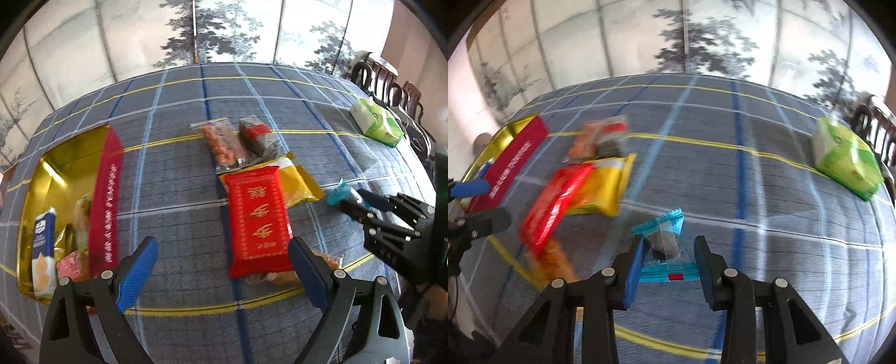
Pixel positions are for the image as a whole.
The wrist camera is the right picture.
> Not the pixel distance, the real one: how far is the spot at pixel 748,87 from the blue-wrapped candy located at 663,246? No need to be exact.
448 mm.
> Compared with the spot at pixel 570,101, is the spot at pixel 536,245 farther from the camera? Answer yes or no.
No.
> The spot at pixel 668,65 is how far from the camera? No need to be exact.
757 mm.
